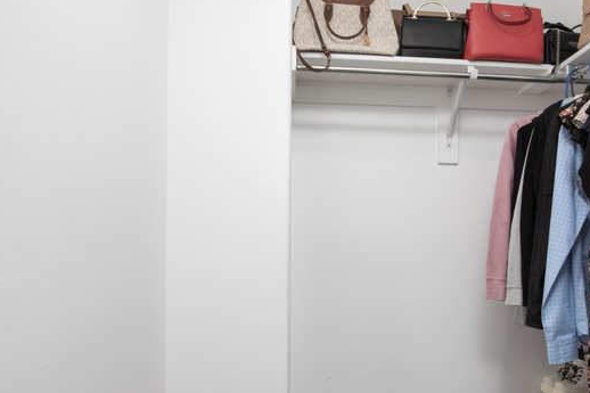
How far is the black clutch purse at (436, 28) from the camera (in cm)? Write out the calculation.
Edge pixels: (400, 28), (465, 28)
Physical size ≈ 24.2 cm
Apparent size = 465 − 400 = 65 px
Focal length ≈ 490 px
Distance = focal length × physical size ÷ apparent size = 490 × 24.2 ÷ 65 = 182.4 cm
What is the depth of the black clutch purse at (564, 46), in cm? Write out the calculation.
Edge pixels: (556, 22), (556, 66)
Physical size ≈ 16.7 cm
Apparent size = 66 − 22 = 44 px
Distance = focal length × physical size ÷ apparent size = 490 × 16.7 ÷ 44 = 186.0 cm
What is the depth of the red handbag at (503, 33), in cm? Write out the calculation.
Edge pixels: (466, 33), (543, 33)
Physical size ≈ 28.2 cm
Apparent size = 543 − 466 = 77 px
Distance = focal length × physical size ÷ apparent size = 490 × 28.2 ÷ 77 = 179.5 cm
